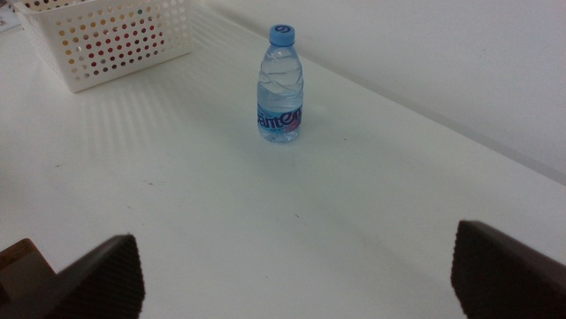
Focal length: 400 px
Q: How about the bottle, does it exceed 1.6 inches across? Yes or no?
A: yes
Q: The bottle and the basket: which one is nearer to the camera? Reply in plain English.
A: Of the bottle and the basket, the shallower in depth is the bottle.
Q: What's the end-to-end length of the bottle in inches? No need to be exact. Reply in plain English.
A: Based on the photo, the length of the bottle is estimated at 6 inches.
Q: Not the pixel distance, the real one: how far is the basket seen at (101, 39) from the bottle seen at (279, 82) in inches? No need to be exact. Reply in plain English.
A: Straight-line distance, the basket seen at (101, 39) to the bottle seen at (279, 82): 12 inches.
